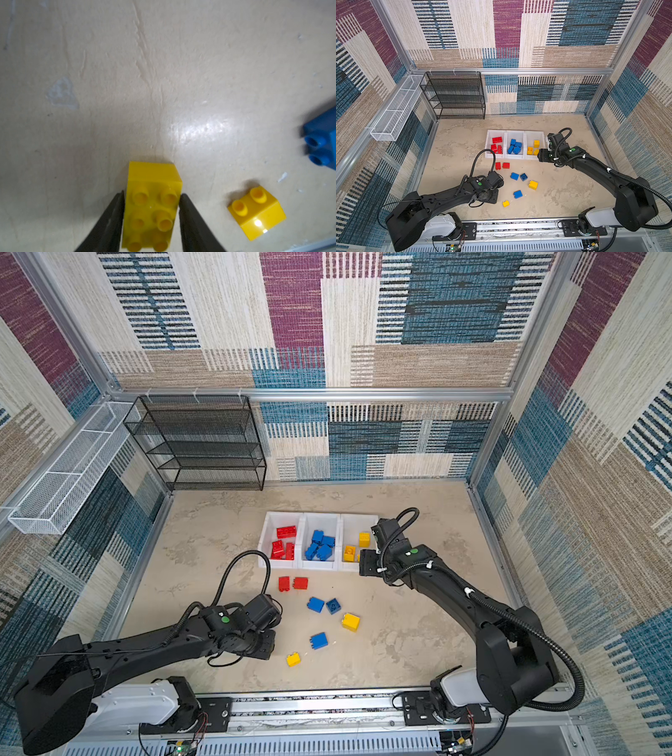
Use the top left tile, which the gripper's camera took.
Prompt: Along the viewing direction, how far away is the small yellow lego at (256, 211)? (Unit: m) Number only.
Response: 0.109

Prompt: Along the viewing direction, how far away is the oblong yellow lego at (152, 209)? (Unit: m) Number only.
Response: 0.083

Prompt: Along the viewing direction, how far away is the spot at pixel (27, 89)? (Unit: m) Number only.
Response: 0.070

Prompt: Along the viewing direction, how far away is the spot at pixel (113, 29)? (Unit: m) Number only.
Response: 0.072

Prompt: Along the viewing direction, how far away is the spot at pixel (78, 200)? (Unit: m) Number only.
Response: 0.094

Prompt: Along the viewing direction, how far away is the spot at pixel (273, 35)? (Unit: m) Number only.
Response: 0.092

